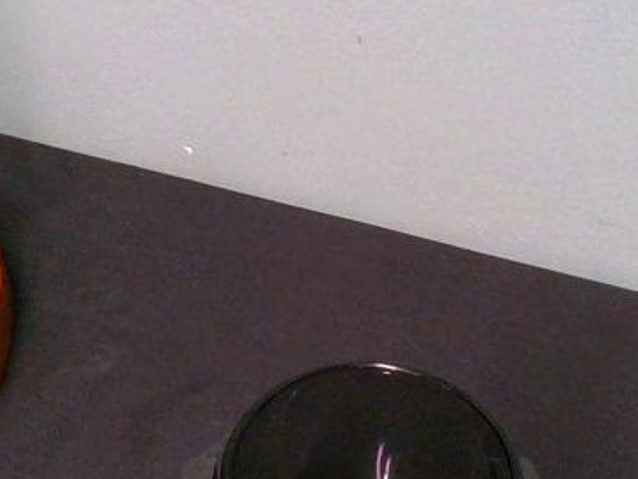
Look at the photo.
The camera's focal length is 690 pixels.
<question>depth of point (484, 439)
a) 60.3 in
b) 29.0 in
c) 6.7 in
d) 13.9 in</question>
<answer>c)</answer>
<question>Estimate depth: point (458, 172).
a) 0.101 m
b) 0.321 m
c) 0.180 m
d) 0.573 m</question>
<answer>b)</answer>
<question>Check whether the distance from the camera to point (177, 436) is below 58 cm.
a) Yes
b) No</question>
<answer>a)</answer>
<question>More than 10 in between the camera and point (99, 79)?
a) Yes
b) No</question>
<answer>a)</answer>
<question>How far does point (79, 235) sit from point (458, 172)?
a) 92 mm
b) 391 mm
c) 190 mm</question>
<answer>c)</answer>
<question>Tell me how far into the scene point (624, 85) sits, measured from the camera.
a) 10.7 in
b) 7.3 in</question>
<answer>a)</answer>
